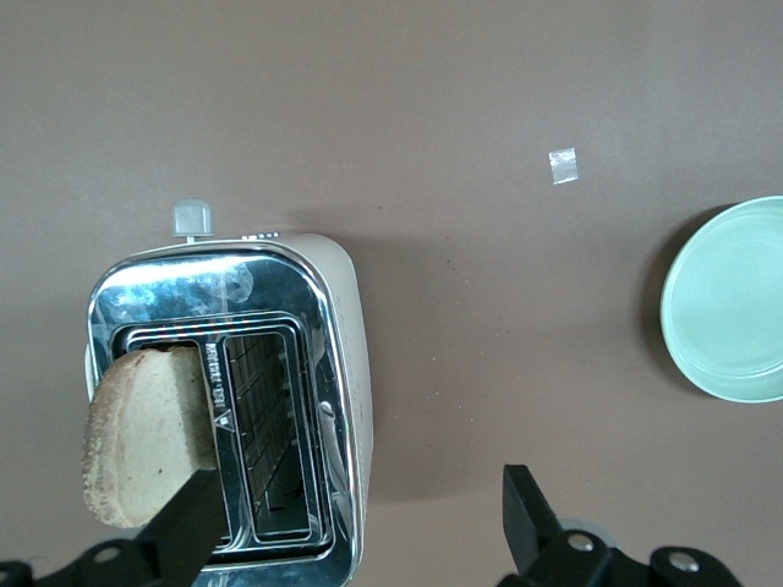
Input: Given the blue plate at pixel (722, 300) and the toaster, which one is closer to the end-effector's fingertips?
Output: The toaster
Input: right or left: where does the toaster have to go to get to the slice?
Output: Left
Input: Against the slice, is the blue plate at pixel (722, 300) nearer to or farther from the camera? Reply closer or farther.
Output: Farther
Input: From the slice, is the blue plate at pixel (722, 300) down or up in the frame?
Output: Up
